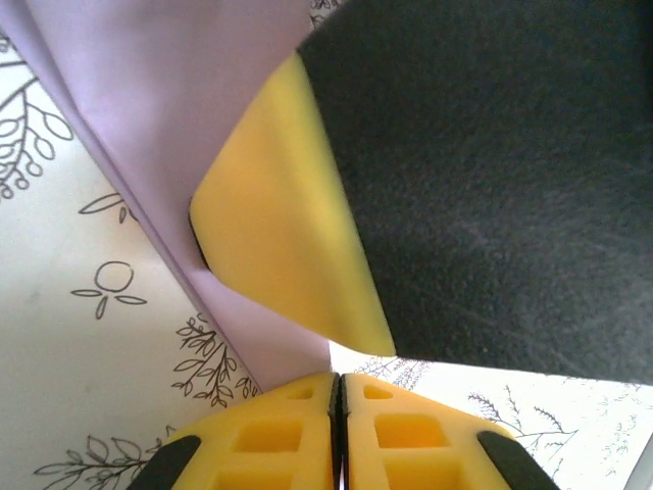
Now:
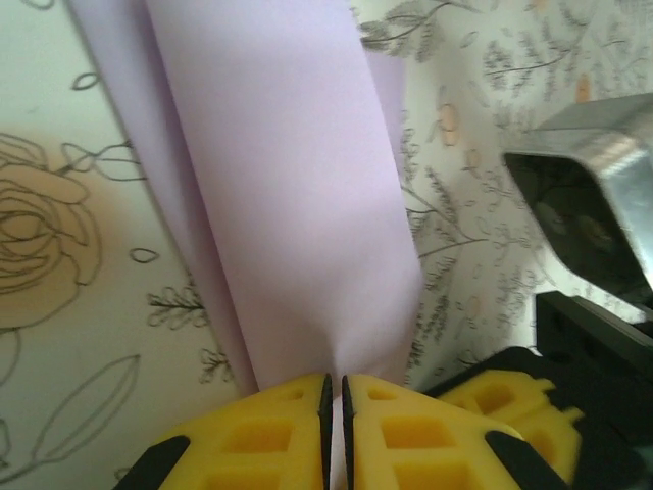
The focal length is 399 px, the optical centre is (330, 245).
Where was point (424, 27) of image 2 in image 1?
out of view
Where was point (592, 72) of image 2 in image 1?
out of view
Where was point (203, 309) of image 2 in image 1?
moved
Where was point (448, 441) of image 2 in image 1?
on the gripper
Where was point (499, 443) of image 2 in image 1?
on the gripper
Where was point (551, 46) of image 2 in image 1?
out of view
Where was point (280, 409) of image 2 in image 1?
on the gripper
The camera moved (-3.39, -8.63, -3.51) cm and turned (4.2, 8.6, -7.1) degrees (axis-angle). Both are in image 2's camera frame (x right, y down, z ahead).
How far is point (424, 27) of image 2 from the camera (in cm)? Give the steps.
Same point in image 1: out of view, so can't triangulate
Estimated depth ≈ 11.9 cm
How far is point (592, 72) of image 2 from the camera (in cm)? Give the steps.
Same point in image 1: out of view, so can't triangulate
Estimated depth ≈ 21.5 cm
